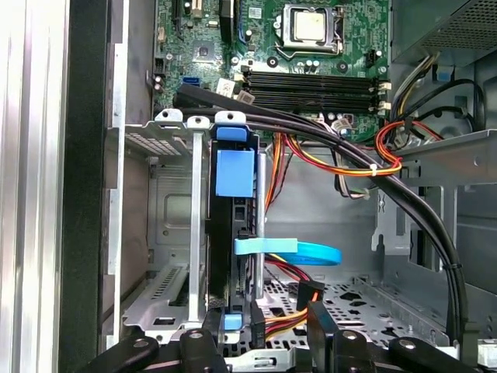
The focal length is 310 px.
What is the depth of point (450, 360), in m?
0.091
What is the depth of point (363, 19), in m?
0.327
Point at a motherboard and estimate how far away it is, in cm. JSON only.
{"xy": [307, 56], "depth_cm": 32.2}
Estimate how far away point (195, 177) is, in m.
0.176
